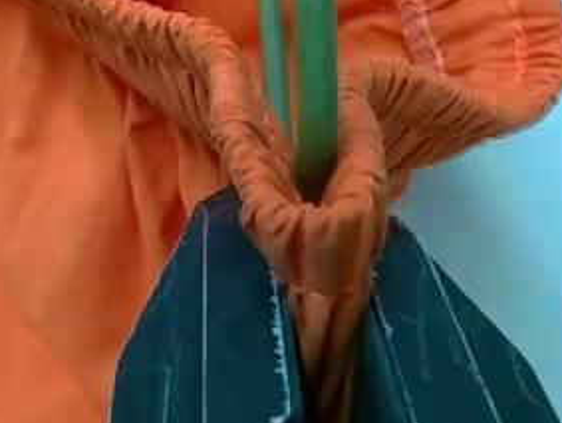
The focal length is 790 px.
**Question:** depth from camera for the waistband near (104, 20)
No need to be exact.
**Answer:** I'd estimate 10 centimetres.

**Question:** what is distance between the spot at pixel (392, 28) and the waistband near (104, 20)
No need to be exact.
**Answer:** About 8 centimetres apart.

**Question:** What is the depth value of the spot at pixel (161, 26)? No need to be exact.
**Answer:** About 9 centimetres.

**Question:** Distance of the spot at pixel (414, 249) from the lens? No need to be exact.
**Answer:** Its depth is about 7 centimetres.

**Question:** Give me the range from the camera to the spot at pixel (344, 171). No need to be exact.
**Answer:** Somewhere near 7 centimetres.

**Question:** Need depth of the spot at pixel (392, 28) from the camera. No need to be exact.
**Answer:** Roughly 17 centimetres from the viewpoint.

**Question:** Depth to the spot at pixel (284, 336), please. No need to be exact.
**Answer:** The camera is 6 centimetres from the spot at pixel (284, 336).

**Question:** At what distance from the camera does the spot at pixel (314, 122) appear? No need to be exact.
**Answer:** Depth: 7 centimetres.

